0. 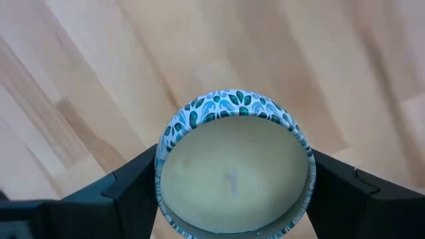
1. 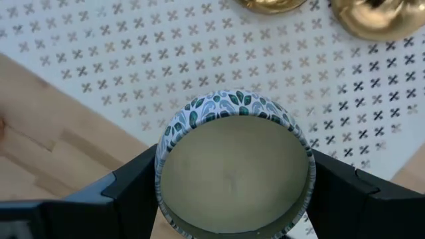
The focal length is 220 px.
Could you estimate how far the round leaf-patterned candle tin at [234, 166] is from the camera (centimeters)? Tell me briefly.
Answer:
8.5 centimetres from the camera.
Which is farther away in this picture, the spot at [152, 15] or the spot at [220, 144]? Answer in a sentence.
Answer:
My answer is the spot at [152, 15].
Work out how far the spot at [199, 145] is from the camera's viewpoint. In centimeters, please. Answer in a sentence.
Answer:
It's 8.1 centimetres away.
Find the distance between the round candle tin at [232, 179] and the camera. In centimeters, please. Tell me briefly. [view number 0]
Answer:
Estimated at 8.5 centimetres.
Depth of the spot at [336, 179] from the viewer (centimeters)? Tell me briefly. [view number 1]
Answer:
7.5 centimetres.
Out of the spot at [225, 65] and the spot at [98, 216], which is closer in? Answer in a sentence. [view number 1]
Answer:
The spot at [98, 216] is closer to the camera.
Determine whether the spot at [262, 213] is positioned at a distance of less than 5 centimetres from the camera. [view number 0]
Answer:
No
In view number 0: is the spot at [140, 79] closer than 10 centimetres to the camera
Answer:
No
